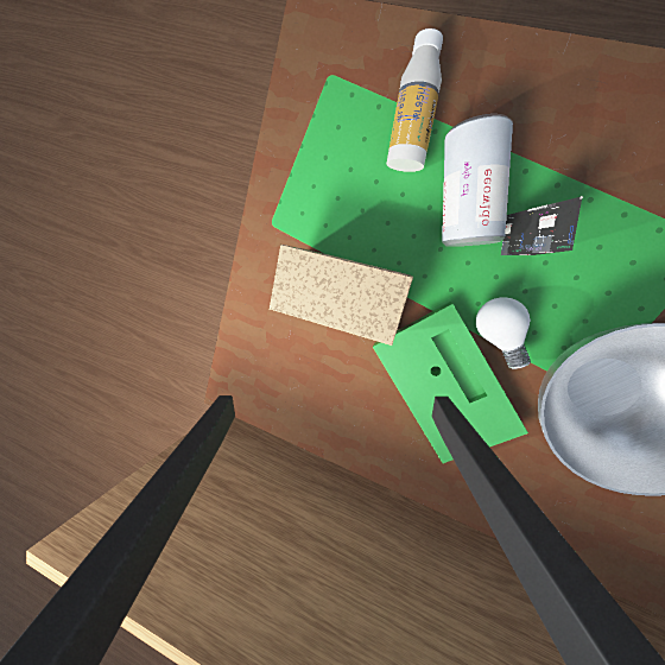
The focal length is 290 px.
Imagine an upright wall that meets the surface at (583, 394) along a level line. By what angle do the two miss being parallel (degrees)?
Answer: approx. 90 deg
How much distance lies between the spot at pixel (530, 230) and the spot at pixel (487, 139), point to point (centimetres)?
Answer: approx. 10.7 cm
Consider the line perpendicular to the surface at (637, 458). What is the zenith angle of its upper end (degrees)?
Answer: approx. 60 deg
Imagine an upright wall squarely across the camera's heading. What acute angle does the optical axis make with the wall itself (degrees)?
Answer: approx. 19 deg
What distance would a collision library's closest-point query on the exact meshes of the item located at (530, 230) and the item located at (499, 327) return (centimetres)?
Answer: approx. 5.1 cm
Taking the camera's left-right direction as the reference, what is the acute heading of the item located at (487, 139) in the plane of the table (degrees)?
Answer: approx. 87 deg
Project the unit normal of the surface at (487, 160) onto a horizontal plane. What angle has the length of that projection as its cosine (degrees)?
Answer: approx. 81 deg
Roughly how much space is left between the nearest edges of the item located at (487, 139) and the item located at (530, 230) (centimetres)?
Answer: approx. 1.7 cm
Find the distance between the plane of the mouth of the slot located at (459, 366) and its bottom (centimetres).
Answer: approx. 1.1 cm
